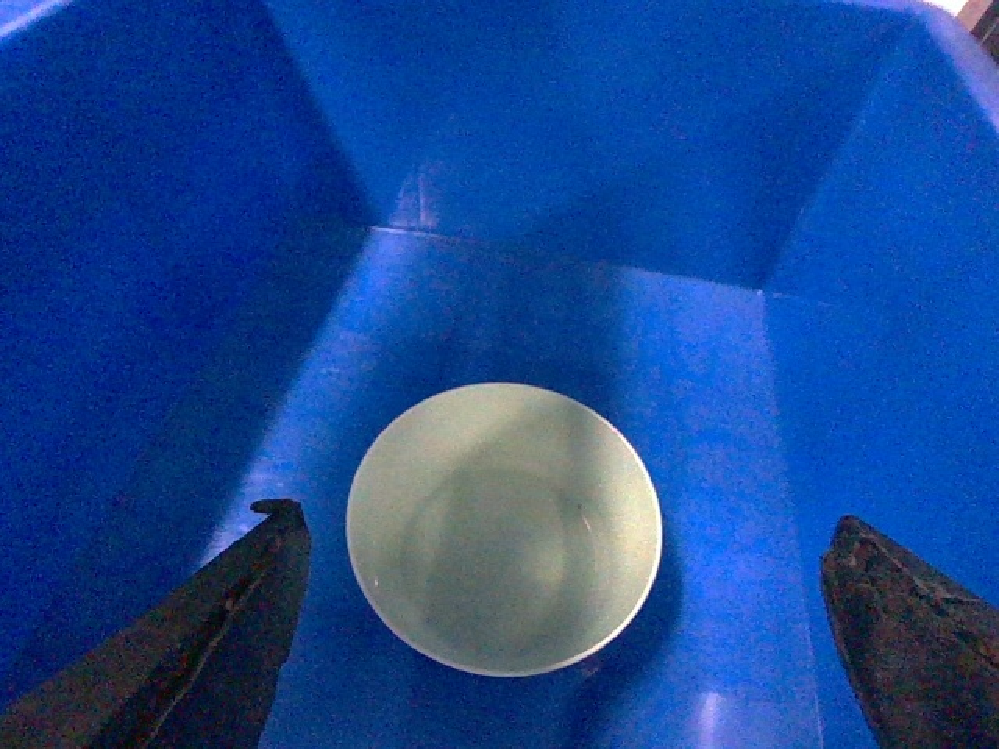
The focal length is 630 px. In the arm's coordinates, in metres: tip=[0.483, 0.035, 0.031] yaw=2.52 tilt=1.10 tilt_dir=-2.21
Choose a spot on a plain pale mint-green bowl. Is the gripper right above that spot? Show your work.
Plain pale mint-green bowl: at (503, 529)
Spot straight below the gripper: (529, 658)
Offset right in the image ≈ -0.009 m
Offset up in the image ≈ 0.061 m
Image right, in the arm's axes = (cos(yaw), sin(yaw)) = (cos(2.52), sin(2.52)) = (-0.813, 0.582)
Image up, in the arm's axes = (-sin(yaw), cos(yaw)) = (-0.582, -0.813)
Move = offset right × image right + offset up × image up = -0.009 × (-0.813, 0.582) + 0.061 × (-0.582, -0.813) = (-0.028, -0.055) m
Target = tip + move = (0.483, 0.035) + (-0.028, -0.055) = (0.455, -0.020) m
Distance to move = √((-0.028)² + (-0.055)²) = 0.062 m
Lined up (within 0.02 m)? 0.062 ≥ 0.02, so no
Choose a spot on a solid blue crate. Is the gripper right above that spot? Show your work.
Solid blue crate: at (547, 141)
Spot straight below the gripper: (529, 658)
Offset right in the image ≈ 0.010 m
Offset up in the image ≈ 0.270 m
Image right, in the arm's axes = (cos(yaw), sin(yaw)) = (cos(2.52), sin(2.52)) = (-0.813, 0.582)
Image up, in the arm's axes = (-sin(yaw), cos(yaw)) = (-0.582, -0.813)
Move = offset right × image right + offset up × image up = 0.010 × (-0.813, 0.582) + 0.270 × (-0.582, -0.813) = (-0.165, -0.214) m
Target = tip + move = (0.483, 0.035) + (-0.165, -0.214) = (0.318, -0.179) m
Distance to move = √((-0.165)² + (-0.214)²) = 0.270 m
Lined up (within 0.02 m)? 0.270 ≥ 0.02, so no
